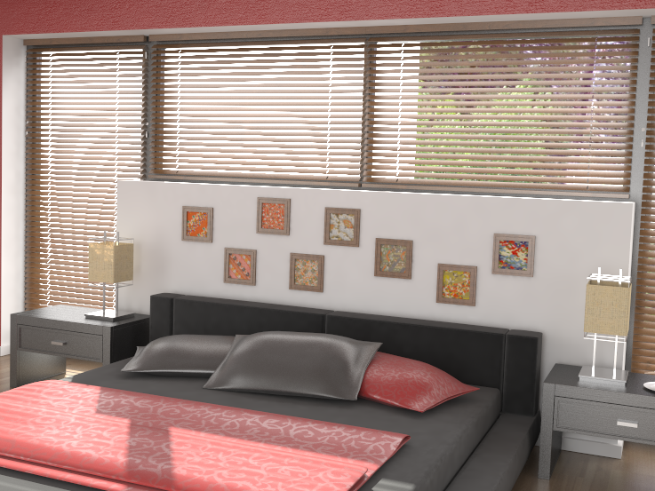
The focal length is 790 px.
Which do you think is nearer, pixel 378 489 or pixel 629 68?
pixel 378 489

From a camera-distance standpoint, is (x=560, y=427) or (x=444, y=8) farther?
(x=444, y=8)

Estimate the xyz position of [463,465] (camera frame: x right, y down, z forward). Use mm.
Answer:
(532, 861, 3076)

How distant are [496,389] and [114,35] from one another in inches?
126

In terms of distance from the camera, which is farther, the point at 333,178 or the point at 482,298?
the point at 333,178

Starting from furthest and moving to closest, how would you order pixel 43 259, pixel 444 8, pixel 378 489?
pixel 43 259 → pixel 444 8 → pixel 378 489

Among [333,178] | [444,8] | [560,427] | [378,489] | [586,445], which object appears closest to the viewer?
[378,489]

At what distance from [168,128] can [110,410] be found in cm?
226

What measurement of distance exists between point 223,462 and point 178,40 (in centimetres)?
311

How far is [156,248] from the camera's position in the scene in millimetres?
4648

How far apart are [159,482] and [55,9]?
3596 millimetres

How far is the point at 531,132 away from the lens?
158 inches

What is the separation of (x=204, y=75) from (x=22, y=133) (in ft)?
4.81

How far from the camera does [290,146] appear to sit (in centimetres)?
456

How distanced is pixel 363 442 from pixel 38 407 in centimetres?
125

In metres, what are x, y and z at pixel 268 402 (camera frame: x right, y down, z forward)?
(-0.25, 0.66, 3.34)

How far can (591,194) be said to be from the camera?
390 centimetres

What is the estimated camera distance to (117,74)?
5031mm

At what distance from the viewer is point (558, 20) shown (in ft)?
12.8

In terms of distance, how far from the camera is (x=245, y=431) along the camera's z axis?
2.88 metres

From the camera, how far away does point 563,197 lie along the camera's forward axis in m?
4.00

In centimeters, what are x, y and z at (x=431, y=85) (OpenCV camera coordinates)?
(56, -86, 419)

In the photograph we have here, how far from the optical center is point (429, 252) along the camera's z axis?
399 centimetres
